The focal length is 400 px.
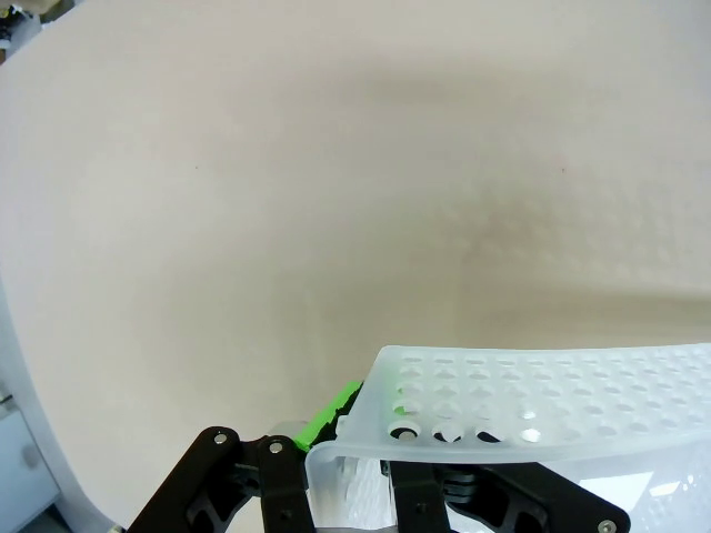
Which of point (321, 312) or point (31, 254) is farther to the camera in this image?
point (31, 254)

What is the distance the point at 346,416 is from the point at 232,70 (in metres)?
0.168

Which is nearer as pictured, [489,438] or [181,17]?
[489,438]

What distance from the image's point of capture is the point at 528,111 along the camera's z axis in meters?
0.145

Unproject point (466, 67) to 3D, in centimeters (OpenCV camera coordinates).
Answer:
(4.6, -8.4, 14.7)

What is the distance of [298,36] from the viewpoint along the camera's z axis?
0.163 meters

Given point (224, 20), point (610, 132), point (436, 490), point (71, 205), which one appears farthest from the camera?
point (71, 205)

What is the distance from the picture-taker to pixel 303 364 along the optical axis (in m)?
0.214

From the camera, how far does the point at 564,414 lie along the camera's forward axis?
0.328ft

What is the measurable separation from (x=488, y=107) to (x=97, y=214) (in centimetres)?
25.1

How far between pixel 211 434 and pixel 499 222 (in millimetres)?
136

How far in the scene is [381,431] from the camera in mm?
101

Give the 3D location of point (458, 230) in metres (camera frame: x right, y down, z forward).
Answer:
(0.045, -0.018, 0.169)

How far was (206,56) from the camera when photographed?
17.9 centimetres

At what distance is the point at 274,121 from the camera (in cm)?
17.9

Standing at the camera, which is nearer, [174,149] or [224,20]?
[224,20]

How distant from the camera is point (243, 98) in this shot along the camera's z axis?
0.592ft

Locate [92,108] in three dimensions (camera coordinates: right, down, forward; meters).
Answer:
(-0.176, -0.110, 0.214)

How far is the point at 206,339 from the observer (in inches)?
9.16

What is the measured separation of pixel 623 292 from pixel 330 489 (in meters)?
0.147

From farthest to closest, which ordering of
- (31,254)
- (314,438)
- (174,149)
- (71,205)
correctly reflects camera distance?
(31,254) → (71,205) → (174,149) → (314,438)

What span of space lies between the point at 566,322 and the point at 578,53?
0.387 feet

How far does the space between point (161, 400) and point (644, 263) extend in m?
0.316
